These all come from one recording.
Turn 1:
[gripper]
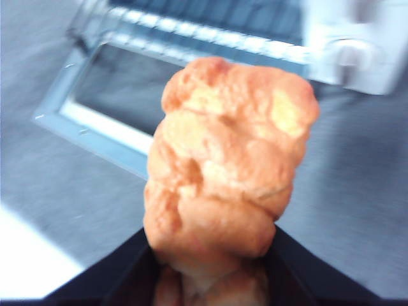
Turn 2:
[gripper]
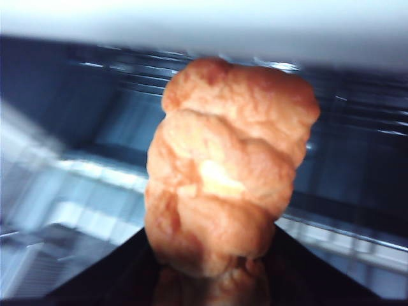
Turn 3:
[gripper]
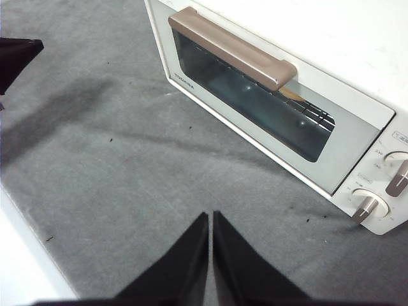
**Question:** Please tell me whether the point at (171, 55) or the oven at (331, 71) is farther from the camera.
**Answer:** point at (171, 55)

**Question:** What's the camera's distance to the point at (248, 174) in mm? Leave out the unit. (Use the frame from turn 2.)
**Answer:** 80

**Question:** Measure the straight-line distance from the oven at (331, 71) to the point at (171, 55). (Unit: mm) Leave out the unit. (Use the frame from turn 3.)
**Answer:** 251

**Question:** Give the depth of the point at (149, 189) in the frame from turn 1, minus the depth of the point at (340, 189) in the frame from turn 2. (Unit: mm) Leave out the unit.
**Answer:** -110

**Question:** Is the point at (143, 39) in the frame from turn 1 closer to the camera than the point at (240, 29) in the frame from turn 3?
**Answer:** no

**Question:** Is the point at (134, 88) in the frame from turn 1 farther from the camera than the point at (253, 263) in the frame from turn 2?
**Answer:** yes

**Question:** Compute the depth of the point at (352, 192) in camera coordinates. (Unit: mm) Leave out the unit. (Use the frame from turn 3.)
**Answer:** 301

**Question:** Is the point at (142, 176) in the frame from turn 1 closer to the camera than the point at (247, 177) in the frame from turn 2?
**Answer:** no

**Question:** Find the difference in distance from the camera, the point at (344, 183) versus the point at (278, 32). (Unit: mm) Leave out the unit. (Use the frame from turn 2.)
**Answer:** 95

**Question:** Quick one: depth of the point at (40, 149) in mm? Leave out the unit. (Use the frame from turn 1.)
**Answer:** 401

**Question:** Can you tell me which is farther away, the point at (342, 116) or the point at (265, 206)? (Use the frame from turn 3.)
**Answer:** point at (265, 206)

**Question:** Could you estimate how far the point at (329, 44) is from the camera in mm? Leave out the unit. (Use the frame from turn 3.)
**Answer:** 231

